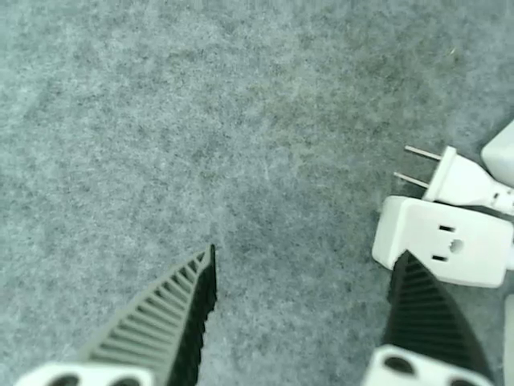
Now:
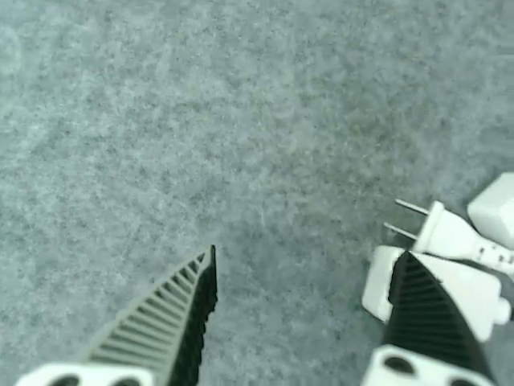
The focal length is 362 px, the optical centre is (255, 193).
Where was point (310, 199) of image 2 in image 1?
[315, 150]
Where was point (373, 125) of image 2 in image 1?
[381, 65]
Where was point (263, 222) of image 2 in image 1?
[267, 176]
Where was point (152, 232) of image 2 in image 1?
[156, 193]
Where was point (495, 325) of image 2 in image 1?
[507, 270]
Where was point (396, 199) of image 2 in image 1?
[406, 145]
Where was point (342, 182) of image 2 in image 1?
[349, 130]
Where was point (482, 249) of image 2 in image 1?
[496, 195]
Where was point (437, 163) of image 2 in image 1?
[450, 103]
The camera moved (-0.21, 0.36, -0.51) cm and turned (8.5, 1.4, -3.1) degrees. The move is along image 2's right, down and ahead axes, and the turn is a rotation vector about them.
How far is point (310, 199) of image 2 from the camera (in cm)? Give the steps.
Match in image 1: (315, 150)
Lens distortion: small
Corrected for the turn = (315, 150) rotated by (-8.5, -1.4, 3.1) degrees = (306, 207)
Disparity in y = 207 − 199 = 8 px, too small to triangulate
Estimated depth ≈ 16.8 cm
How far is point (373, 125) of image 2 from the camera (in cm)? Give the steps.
Match in image 1: (381, 65)
Lens distortion: small
Corrected for the turn = (381, 65) rotated by (-8.5, -1.4, 3.1) degrees = (372, 130)
Disparity in y = 130 − 125 = 5 px, too small to triangulate
Estimated depth ≈ 17.8 cm
